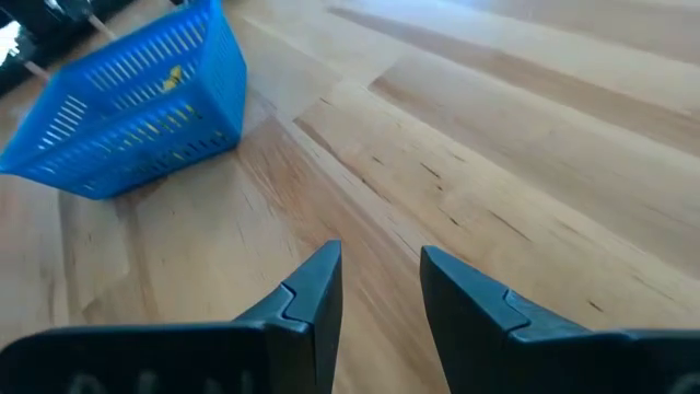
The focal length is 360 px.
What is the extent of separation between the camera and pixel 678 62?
155 mm

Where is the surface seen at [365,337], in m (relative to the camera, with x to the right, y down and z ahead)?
(0.004, 0.054, 0.139)

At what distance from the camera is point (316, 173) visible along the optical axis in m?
0.20

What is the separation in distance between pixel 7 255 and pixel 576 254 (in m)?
0.37

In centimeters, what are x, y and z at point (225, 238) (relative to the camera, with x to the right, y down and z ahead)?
(-7.1, 2.2, 19.5)

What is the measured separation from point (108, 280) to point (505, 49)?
0.875ft

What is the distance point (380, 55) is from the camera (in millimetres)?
236

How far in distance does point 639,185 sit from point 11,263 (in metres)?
0.39

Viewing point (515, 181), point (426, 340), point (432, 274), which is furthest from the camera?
point (515, 181)

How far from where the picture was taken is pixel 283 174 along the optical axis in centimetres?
20.6

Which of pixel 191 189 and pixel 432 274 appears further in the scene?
pixel 191 189

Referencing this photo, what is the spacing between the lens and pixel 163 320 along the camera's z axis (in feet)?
0.59

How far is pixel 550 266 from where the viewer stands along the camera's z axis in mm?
129

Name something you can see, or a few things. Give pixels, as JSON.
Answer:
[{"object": "blue basket", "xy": [130, 104]}]

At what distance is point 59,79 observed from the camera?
27.0 cm

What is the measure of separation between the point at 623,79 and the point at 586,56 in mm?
23

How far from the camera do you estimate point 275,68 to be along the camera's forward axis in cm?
27.5

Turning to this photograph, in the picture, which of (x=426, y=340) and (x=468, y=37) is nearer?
(x=426, y=340)
